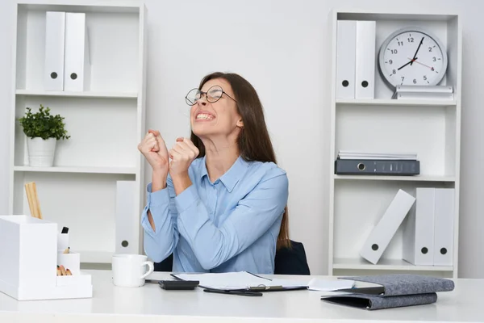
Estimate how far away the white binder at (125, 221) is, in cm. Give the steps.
Edges: (126, 180), (126, 253)
Physical size across the line of sight ~ 34.9 cm
Apparent size = 253 - 180 = 73 px
Focal length ~ 650 px
Distance from the camera = focal length * physical size / apparent size = 650 * 34.9 / 73 = 310.8 cm
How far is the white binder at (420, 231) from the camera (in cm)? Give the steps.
Edges: (419, 187), (417, 265)
Physical size across the line of sight ~ 38.1 cm
Apparent size = sqrt((419 - 417)**2 + (265 - 187)**2) = 78 px
Distance from the camera = focal length * physical size / apparent size = 650 * 38.1 / 78 = 317.5 cm
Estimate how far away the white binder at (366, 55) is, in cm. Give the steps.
Edges: (366, 20), (365, 99)
Physical size across the line of sight ~ 38.5 cm
Apparent size = sqrt((366 - 365)**2 + (99 - 20)**2) = 79 px
Distance from the camera = focal length * physical size / apparent size = 650 * 38.5 / 79 = 316.8 cm
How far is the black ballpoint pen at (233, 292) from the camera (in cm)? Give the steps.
Edges: (203, 289), (262, 294)
Physical size across the line of sight ~ 13.5 cm
Apparent size = sqrt((262 - 203)**2 + (294 - 289)**2) = 59 px
Distance from the camera = focal length * physical size / apparent size = 650 * 13.5 / 59 = 148.7 cm
